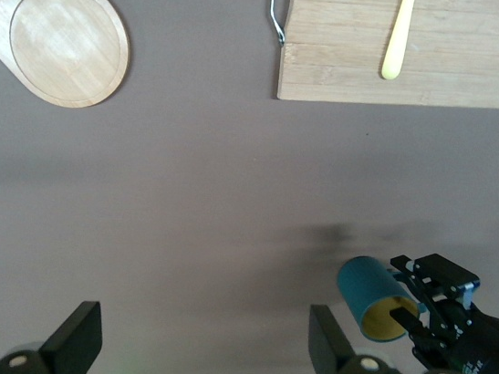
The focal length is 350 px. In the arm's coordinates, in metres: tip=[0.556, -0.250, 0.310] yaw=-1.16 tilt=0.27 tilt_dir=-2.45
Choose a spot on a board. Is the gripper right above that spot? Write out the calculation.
Board: pixel (353, 49)
Going straight down, the gripper lands at: (200, 155)
Error right in the picture ≈ 0.184 m
Error up in the picture ≈ 0.126 m
Picture right, in the arm's axes = (cos(yaw), sin(yaw)) = (cos(-1.16), sin(-1.16)) = (0.399, -0.917)
Picture up, in the arm's axes = (-sin(yaw), cos(yaw)) = (0.917, 0.399)
Move = error right * picture right + error up * picture up = 0.184 * (0.399, -0.917) + 0.126 * (0.917, 0.399) = (0.189, -0.118) m
Target = tip + move = (0.556, -0.250) + (0.189, -0.118) = (0.745, -0.368) m
Distance to move = sqrt(0.189^2 + (-0.118)^2) = 0.223 m
Lined up (within 0.02 m)? 0.223 >= 0.02, so no
